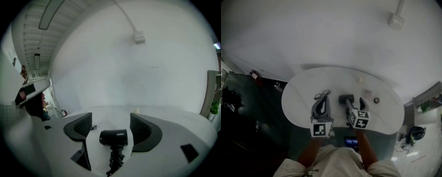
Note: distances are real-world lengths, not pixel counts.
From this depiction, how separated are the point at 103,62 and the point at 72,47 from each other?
0.65 m

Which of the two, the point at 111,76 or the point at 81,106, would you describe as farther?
the point at 81,106

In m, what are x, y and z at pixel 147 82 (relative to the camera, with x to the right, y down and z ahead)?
(0.288, -0.040, 0.363)

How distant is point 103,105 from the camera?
575 mm

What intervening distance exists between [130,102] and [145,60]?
375 millimetres

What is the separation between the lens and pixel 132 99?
0.44 meters

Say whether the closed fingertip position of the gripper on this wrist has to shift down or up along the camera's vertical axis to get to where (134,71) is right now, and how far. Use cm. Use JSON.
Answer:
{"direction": "up", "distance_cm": 17.8}

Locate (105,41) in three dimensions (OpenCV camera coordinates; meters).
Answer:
(-0.048, -0.449, 0.400)

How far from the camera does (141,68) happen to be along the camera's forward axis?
0.36m

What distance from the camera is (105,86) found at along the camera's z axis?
51.2cm

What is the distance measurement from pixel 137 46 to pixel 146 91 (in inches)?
14.69

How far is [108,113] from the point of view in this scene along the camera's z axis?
0.43 m

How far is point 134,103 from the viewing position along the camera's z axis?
0.44m

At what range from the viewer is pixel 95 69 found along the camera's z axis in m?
0.51

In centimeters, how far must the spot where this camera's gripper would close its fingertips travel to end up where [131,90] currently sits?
36.7

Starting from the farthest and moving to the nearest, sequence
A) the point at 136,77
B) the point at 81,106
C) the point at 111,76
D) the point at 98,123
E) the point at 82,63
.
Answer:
the point at 81,106 > the point at 82,63 > the point at 111,76 > the point at 136,77 > the point at 98,123

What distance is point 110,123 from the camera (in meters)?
0.32

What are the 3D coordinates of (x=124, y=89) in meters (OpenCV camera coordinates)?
(0.116, 0.016, 0.447)

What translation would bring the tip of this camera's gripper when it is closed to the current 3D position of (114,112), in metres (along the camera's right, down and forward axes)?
(0.042, 0.160, 0.319)

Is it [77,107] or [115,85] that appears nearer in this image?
[115,85]

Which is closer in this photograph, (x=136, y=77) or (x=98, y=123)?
(x=98, y=123)

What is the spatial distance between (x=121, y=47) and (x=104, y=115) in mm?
597

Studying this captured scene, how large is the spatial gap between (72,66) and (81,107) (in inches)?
25.86

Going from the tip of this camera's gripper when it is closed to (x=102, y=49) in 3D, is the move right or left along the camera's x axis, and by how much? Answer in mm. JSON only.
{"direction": "left", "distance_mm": 71}

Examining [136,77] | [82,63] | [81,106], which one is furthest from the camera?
[81,106]

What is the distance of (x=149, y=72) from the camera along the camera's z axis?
0.34m

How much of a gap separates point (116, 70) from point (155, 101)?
0.44 metres
